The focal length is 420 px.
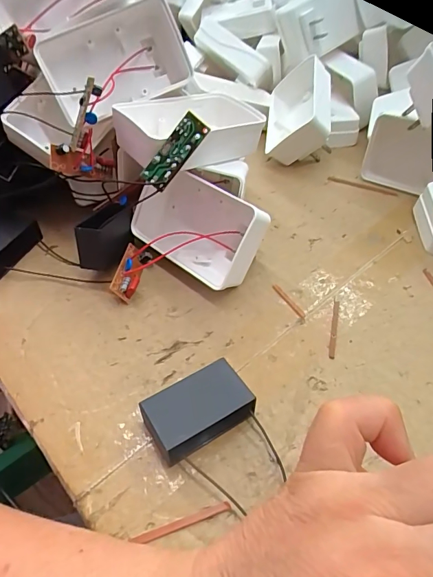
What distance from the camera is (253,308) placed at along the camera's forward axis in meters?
0.261

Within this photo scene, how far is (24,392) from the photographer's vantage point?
222mm

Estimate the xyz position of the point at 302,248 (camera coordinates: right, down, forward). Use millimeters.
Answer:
(62, -29, 300)

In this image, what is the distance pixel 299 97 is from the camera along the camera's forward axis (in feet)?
1.307

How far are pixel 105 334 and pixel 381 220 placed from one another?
220 mm

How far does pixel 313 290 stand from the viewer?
0.888 feet

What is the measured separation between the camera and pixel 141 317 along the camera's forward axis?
10.13 inches

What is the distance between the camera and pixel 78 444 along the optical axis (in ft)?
0.662

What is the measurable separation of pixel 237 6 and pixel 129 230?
0.377 meters

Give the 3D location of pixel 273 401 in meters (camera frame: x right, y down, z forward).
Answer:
(0.030, 0.059, 0.217)

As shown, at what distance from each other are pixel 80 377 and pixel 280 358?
0.111m

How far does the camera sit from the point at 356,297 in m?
0.265

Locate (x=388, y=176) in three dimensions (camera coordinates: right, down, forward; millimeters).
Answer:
(146, -94, 352)

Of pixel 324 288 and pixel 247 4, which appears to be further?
pixel 247 4

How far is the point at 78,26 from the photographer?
258 mm

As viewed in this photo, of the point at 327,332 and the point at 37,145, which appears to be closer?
the point at 327,332

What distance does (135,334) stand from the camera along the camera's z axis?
0.814 feet

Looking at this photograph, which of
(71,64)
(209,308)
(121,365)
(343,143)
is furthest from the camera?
(343,143)

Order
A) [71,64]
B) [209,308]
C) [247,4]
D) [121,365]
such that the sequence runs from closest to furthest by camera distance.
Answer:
[121,365]
[209,308]
[71,64]
[247,4]

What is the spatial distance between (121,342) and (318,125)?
233 mm

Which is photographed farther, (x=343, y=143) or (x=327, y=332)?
(x=343, y=143)

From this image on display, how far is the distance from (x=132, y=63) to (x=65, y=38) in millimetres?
44

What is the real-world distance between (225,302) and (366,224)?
0.135m
